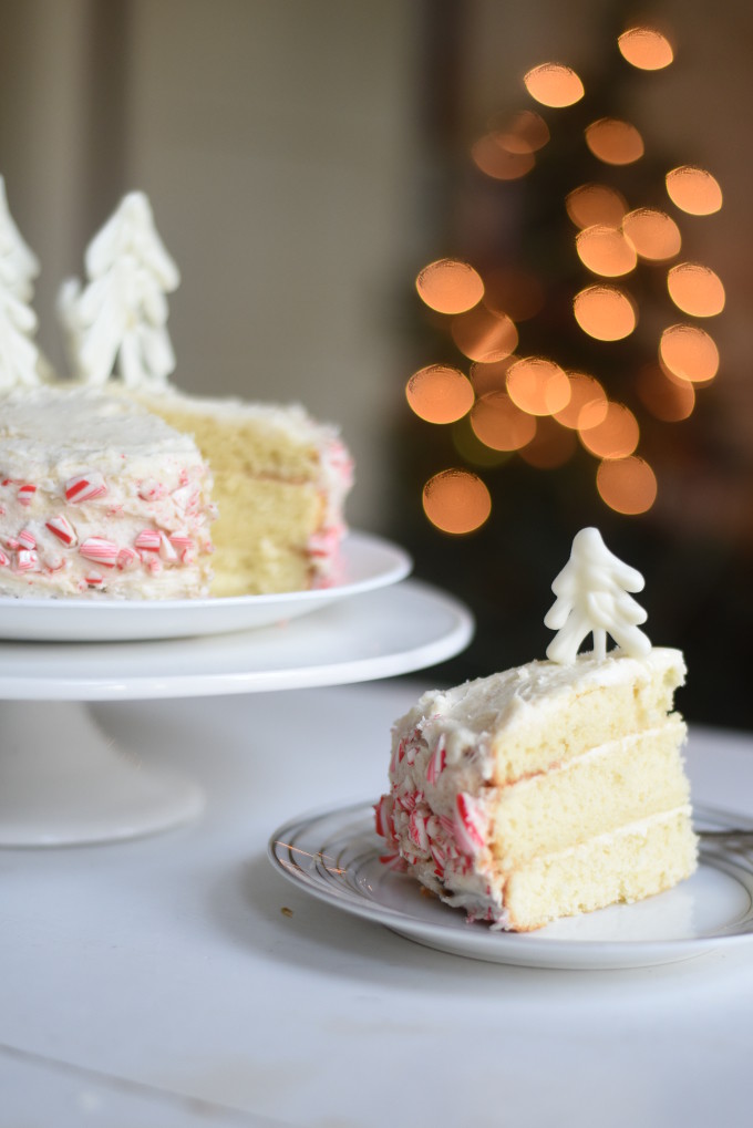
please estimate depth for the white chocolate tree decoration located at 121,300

about 90.3 cm

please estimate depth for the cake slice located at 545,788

about 61.5 cm

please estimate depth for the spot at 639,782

about 65.0 cm

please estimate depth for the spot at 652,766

about 65.5 cm

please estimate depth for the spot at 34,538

about 72.0 cm

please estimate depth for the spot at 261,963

about 61.0 cm

